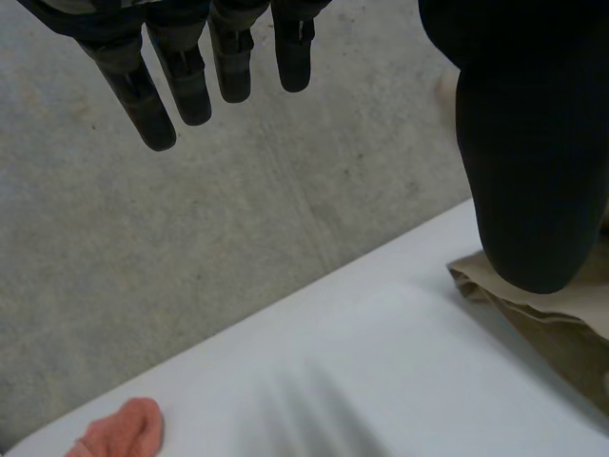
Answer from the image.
Prompt: Is the spot at (338,314) or is the spot at (584,407) the farther one from the camera?
(1) the spot at (584,407) (2) the spot at (338,314)
Response: 2

Prompt: Would you say the spot at (291,161) or the spot at (502,355) is farther from the camera?
(1) the spot at (291,161) (2) the spot at (502,355)
Response: 1

Prompt: how far away is the spot at (242,184) from the camera in this shot
(1) 129 mm (2) 621 mm (3) 59 mm (4) 284 mm
Response: 2

Prompt: How far is the spot at (155,356) from me, looking through this camera?
(1) 421 mm (2) 295 mm (3) 599 mm (4) 208 mm
Response: 3

Prompt: What is the direct line distance between the spot at (291,161) and the spot at (338,314)?
(1) 287 mm (2) 599 mm
Response: 1

